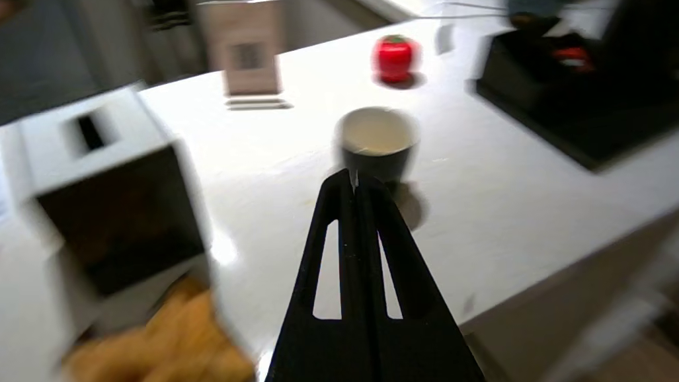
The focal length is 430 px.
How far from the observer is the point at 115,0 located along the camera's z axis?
5.408 ft

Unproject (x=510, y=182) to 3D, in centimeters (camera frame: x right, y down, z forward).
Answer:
(22.3, -1.0, 57.5)

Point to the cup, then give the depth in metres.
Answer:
(377, 139), 0.535 metres

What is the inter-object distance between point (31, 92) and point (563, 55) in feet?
6.06

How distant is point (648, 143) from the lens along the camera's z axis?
63.2 centimetres

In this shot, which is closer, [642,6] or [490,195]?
[490,195]

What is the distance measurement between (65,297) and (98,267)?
0.208ft

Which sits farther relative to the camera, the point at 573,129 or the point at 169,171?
the point at 573,129

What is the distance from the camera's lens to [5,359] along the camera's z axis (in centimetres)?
36.9

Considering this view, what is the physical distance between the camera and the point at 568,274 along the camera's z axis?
487 mm

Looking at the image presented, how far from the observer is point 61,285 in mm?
432

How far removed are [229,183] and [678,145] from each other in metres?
0.63

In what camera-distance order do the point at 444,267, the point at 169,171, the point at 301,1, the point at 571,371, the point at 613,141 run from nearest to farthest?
the point at 169,171
the point at 444,267
the point at 613,141
the point at 571,371
the point at 301,1

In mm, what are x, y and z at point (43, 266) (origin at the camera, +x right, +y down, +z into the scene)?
(-325, 83, 447)

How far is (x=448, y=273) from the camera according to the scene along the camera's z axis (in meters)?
0.47

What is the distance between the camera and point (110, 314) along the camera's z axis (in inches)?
16.21

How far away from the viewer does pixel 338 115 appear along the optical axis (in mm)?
674

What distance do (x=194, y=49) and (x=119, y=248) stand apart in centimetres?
132.5
